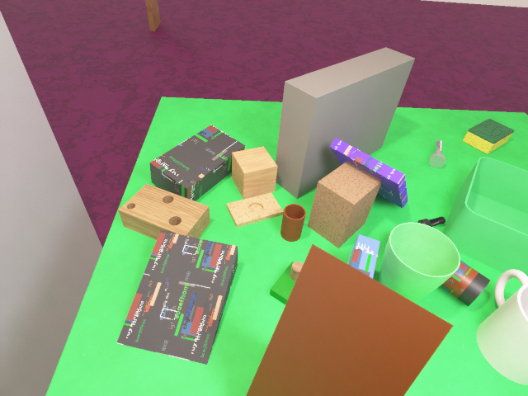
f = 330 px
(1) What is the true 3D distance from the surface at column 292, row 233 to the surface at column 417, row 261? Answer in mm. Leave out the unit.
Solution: 171
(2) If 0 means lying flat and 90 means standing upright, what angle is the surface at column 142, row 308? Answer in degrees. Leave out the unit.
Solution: 18
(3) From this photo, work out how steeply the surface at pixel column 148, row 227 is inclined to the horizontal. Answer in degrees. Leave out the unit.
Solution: 89
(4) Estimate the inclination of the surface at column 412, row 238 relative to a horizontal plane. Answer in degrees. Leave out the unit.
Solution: 83
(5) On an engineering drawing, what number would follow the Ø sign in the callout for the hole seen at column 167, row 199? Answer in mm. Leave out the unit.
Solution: 16
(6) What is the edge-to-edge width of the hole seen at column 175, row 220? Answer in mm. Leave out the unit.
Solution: 18
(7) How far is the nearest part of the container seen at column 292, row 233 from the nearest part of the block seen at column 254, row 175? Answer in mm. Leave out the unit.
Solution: 78
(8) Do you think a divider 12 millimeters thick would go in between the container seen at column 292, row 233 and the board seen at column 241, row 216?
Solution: yep
